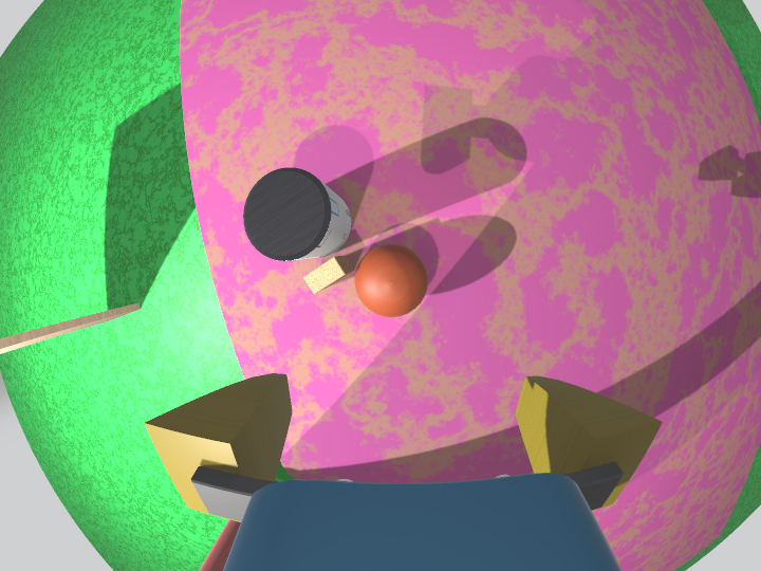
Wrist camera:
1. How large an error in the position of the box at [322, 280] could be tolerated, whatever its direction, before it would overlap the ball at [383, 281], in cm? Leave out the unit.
0.6
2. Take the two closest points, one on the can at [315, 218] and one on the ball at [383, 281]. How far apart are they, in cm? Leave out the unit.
2.7
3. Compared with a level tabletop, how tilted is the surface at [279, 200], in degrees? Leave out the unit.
0
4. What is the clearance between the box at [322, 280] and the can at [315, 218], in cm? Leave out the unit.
0.8
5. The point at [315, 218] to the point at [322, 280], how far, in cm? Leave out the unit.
7.4
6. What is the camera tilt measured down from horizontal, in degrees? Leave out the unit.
83
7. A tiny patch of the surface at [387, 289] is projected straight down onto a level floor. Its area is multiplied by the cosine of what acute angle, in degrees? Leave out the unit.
8
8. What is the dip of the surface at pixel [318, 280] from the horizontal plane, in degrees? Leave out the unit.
0
